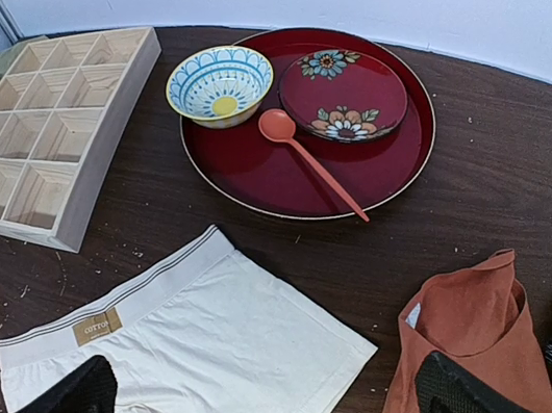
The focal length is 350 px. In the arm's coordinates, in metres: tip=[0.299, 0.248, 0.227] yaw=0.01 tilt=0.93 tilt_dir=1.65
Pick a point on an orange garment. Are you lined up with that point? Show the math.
Orange garment: at (472, 317)
Where the gripper would land if lowered straight down: (288, 378)
Gap right in the image ≈ 0.174 m
Gap up in the image ≈ 0.035 m
Image right, in the arm's axes = (cos(yaw), sin(yaw)) = (cos(0.01), sin(0.01)) = (1.000, 0.010)
Image up, in the arm's axes = (-sin(yaw), cos(yaw)) = (-0.010, 1.000)
Move = gap right × image right + gap up × image up = 0.174 × (1.000, 0.010) + 0.035 × (-0.010, 1.000) = (0.174, 0.037) m
Goal = tip + move = (0.299, 0.248) + (0.174, 0.037) = (0.473, 0.285) m
Distance to move = √(0.174² + 0.037²) = 0.178 m
Lined up (within 0.02 m)? 0.178 ≥ 0.02, so no
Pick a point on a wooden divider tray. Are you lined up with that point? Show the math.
Wooden divider tray: at (46, 133)
Where the gripper would land if lowered straight down: (288, 378)
Gap right in the image ≈ -0.295 m
Gap up in the image ≈ 0.268 m
Image right, in the arm's axes = (cos(yaw), sin(yaw)) = (cos(0.01), sin(0.01)) = (1.000, 0.010)
Image up, in the arm's axes = (-sin(yaw), cos(yaw)) = (-0.010, 1.000)
Move = gap right × image right + gap up × image up = -0.295 × (1.000, 0.010) + 0.268 × (-0.010, 1.000) = (-0.298, 0.265) m
Goal = tip + move = (0.299, 0.248) + (-0.298, 0.265) = (0.001, 0.513) m
Distance to move = √((-0.298)² + 0.265²) = 0.399 m
Lined up (within 0.02 m)? 0.399 ≥ 0.02, so no
